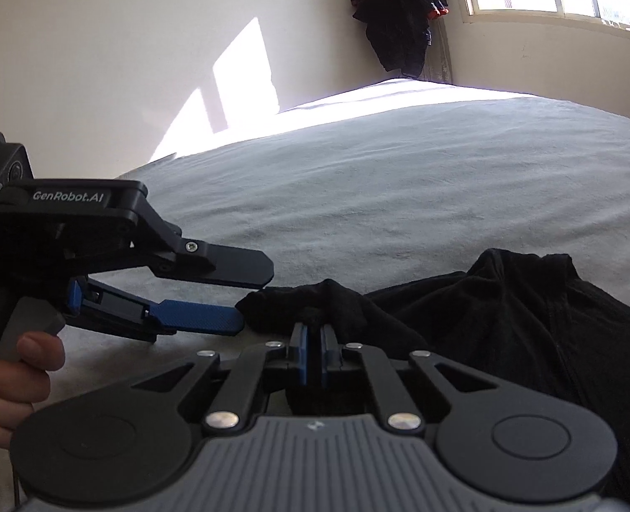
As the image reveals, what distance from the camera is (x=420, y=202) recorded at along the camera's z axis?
27.8 cm

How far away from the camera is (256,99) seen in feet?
4.945

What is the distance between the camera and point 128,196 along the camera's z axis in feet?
0.288

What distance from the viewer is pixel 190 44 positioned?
1174mm

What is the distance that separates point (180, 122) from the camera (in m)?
1.305

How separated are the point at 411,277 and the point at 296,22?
1893 mm

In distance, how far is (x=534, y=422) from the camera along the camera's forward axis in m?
0.048

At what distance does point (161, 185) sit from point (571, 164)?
69.8 cm

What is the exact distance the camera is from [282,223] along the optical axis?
0.297 metres

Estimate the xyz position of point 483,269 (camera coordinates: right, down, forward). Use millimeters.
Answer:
(94, 7, 155)

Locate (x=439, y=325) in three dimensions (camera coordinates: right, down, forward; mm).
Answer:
(62, 34, 143)

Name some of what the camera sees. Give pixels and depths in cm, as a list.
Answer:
- grey fleece bedspread [394, 187]: 31.7 cm
- crumpled black knit garment [499, 312]: 13.2 cm

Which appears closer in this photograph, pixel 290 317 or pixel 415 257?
pixel 290 317

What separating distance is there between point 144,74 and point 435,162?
139.8cm

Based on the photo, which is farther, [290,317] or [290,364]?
[290,317]

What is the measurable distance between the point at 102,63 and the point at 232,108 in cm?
73.4

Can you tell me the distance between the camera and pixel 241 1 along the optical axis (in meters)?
1.219

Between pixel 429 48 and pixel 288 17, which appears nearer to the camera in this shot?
pixel 288 17
